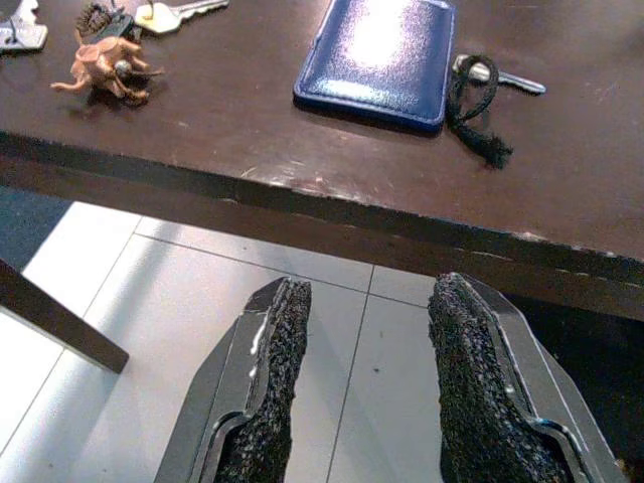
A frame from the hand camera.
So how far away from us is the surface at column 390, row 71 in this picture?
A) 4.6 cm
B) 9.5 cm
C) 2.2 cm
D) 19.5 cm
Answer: D)
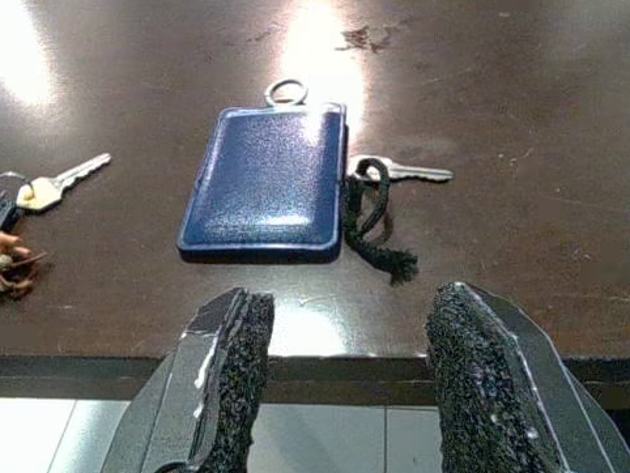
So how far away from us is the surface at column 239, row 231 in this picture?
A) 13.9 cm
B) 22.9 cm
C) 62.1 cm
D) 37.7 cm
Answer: B)
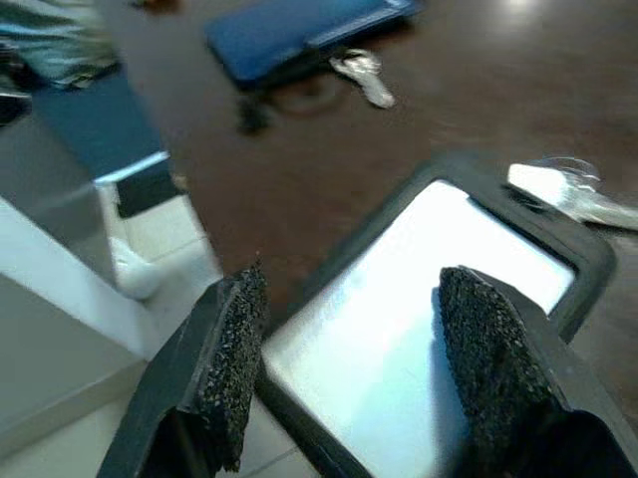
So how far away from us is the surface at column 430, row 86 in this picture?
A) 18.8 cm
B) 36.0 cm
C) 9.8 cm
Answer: A)
